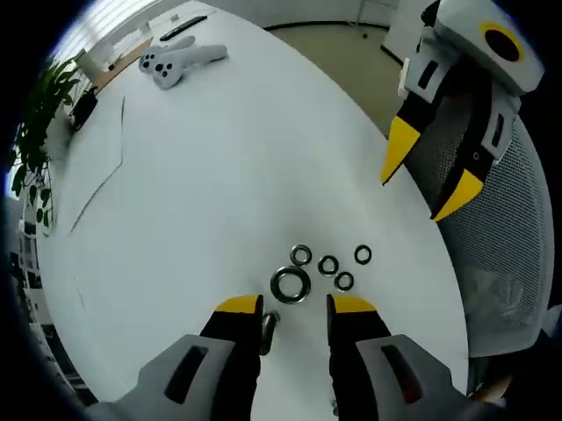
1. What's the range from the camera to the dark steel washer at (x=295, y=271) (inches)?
The dark steel washer at (x=295, y=271) sits about 6.4 inches away.
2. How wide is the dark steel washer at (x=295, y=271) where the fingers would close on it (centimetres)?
3.6 centimetres, roughly.
